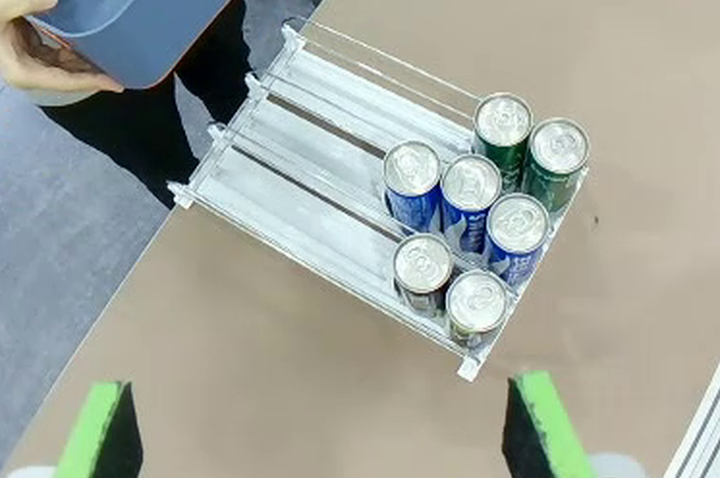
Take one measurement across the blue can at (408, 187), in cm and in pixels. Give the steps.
Physical size ~ 4.4 cm
Endpoints: (387, 187), (439, 187)
Size in pixels = 439 - 387 = 52 px
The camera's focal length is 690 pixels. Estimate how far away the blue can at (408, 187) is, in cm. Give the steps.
Distance = focal length * physical size / size in pixels = 690 * 4.4 / 52 = 58.4 cm
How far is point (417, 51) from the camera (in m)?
0.793
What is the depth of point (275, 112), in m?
0.787
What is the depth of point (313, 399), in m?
0.668
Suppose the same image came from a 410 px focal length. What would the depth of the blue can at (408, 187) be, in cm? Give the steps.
Distance = focal length * physical size / size in pixels = 410 * 4.4 / 52 = 34.7 cm
